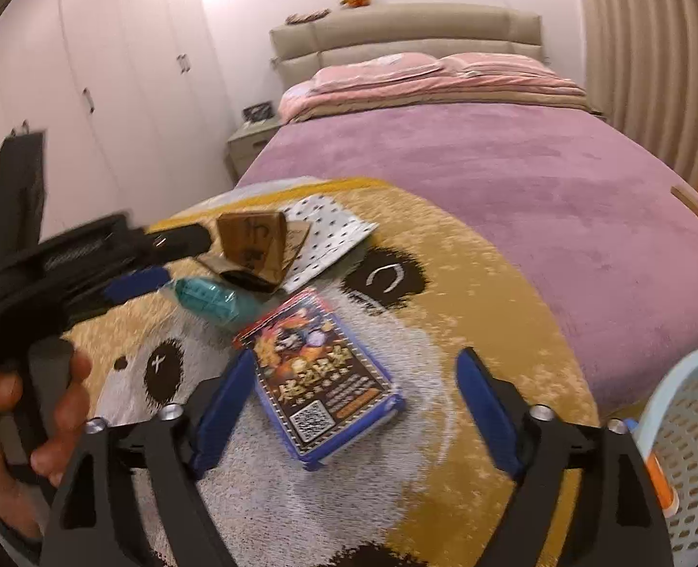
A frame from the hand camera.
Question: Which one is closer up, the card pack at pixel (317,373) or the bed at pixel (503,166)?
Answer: card pack

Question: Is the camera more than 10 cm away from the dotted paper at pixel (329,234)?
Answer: Yes.

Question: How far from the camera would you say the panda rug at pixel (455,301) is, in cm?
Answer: 16.6

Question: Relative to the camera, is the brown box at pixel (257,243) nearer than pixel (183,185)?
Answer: Yes.

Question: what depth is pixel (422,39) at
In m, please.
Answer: 1.375

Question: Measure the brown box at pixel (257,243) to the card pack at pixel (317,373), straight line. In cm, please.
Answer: 10.3

